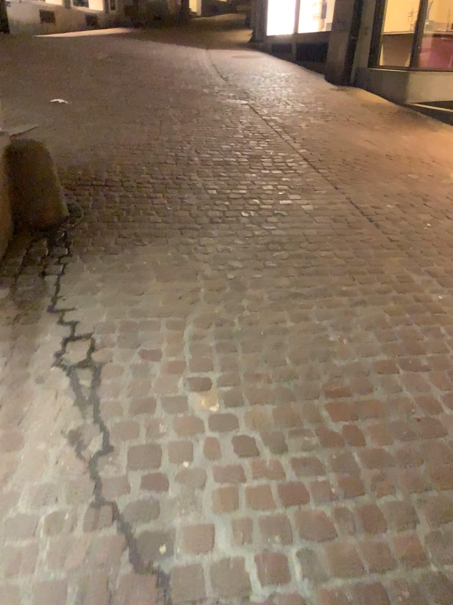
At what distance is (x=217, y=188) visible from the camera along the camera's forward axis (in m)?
3.70

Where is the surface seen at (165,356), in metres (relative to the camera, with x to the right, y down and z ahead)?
(-0.24, 0.22, 2.00)

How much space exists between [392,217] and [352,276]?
1.03 meters

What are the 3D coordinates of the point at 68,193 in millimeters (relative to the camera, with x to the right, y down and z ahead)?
(-1076, -739, 3395)

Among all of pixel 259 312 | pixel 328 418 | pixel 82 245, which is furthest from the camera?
pixel 82 245

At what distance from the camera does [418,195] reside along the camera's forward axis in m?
3.88

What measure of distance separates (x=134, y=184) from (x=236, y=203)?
2.57ft

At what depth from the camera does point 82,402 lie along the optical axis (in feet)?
5.75

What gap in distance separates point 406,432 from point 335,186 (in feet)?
8.63

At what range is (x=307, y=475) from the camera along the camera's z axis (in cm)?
154

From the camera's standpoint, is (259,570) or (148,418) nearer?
(259,570)

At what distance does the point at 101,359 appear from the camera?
1.96 m

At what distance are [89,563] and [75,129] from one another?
14.6 ft

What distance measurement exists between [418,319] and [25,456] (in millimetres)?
1756

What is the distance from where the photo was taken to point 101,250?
2752 millimetres

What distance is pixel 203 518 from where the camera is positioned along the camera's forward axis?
1397mm

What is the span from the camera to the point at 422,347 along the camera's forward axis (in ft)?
7.02

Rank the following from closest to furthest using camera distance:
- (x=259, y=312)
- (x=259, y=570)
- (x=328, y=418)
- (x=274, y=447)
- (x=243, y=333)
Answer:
(x=259, y=570), (x=274, y=447), (x=328, y=418), (x=243, y=333), (x=259, y=312)

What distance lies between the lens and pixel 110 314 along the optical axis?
7.29 ft

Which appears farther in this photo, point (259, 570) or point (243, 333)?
point (243, 333)

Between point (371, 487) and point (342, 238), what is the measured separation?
1.87m

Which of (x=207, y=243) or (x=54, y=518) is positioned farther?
(x=207, y=243)

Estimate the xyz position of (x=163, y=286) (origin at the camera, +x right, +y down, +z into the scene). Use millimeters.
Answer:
(-314, -81, 2470)
